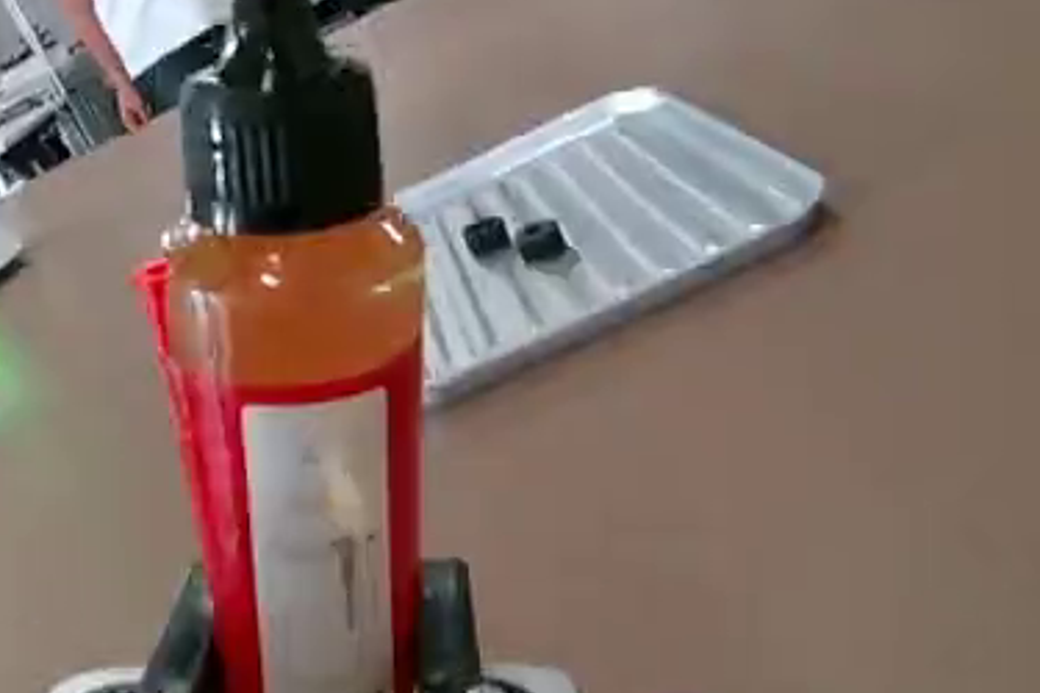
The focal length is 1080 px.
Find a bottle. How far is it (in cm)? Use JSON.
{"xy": [289, 264], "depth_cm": 11.2}
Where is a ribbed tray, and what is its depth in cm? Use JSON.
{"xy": [672, 198], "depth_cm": 48.8}
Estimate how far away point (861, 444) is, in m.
0.291
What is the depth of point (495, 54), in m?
0.957
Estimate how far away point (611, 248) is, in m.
0.472
